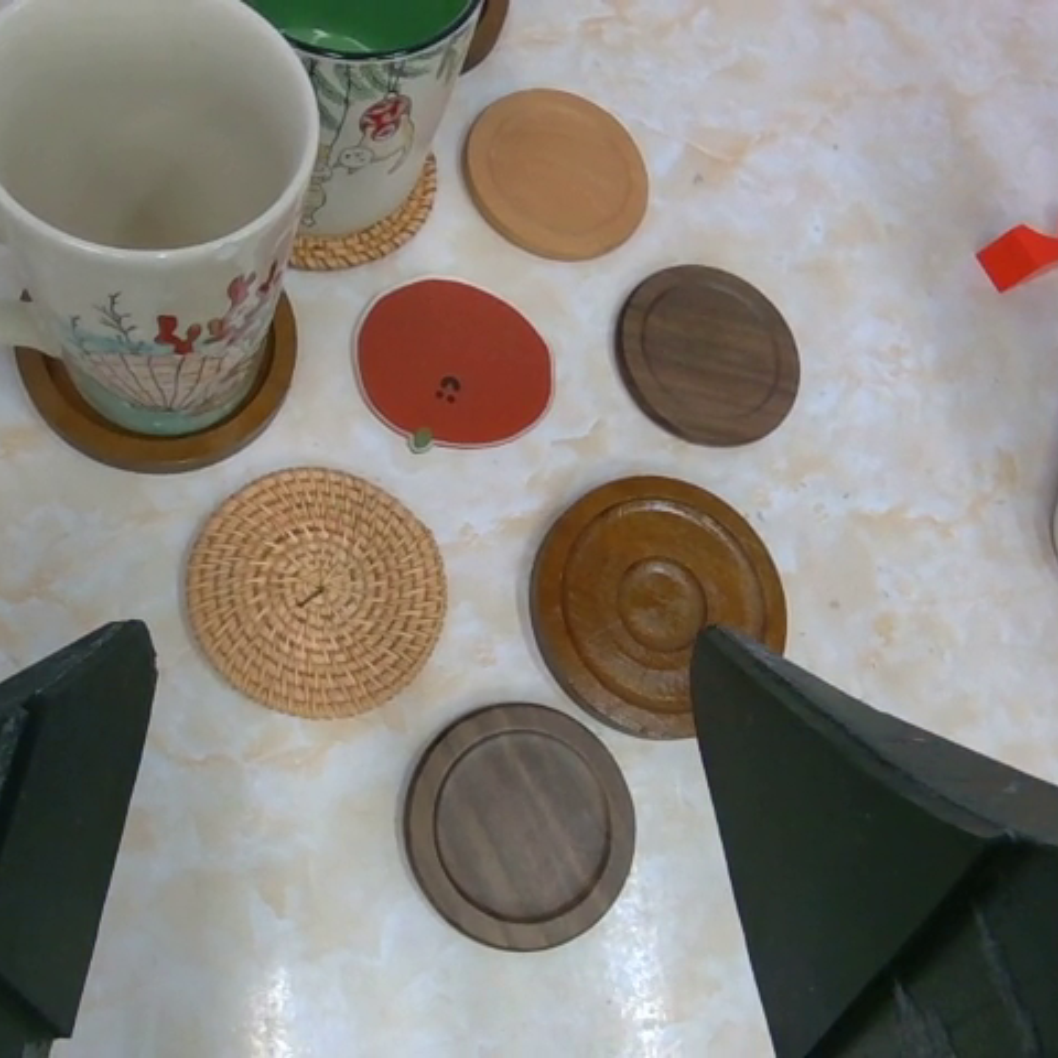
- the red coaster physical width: 8.5 cm
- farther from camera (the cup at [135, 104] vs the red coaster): the red coaster
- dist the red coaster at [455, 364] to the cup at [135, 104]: 16.9 cm
